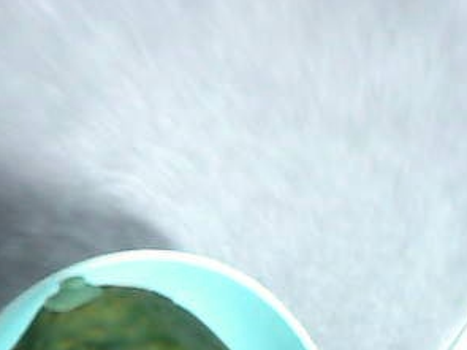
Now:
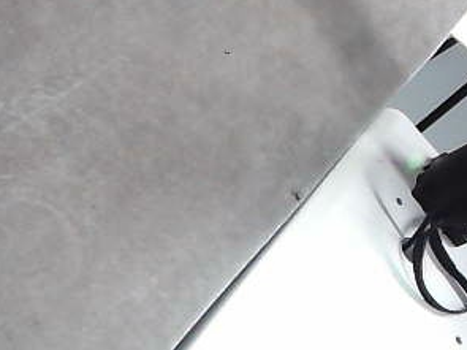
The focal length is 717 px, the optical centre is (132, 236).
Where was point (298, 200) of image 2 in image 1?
out of view
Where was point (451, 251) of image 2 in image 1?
out of view
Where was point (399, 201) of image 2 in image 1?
out of view
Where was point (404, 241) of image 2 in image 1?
out of view
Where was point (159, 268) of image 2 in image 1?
out of view
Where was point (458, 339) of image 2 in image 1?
out of view
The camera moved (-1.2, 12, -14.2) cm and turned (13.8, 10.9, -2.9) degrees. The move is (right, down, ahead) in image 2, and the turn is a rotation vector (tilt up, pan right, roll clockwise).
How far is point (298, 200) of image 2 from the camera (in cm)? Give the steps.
In image 1: out of view, so can't triangulate
Depth ≈ 46.9 cm
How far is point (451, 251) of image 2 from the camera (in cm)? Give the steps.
In image 1: out of view, so can't triangulate
Depth ≈ 53.5 cm
